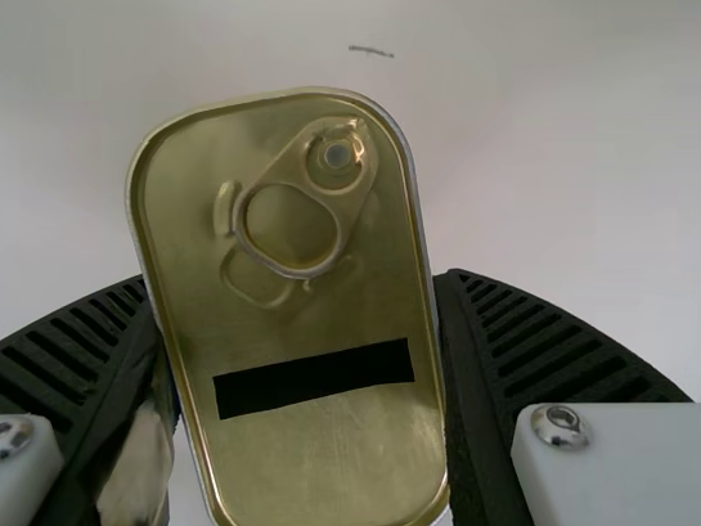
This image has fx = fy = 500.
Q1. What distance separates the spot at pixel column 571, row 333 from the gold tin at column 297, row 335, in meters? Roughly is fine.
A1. 0.05

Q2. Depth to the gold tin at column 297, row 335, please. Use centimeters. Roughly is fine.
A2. 10

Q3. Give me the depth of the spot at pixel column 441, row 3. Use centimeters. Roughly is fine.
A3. 23

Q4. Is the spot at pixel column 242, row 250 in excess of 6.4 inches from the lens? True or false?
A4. false

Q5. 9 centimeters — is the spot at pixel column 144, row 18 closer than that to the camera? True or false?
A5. false

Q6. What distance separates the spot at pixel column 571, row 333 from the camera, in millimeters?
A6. 94

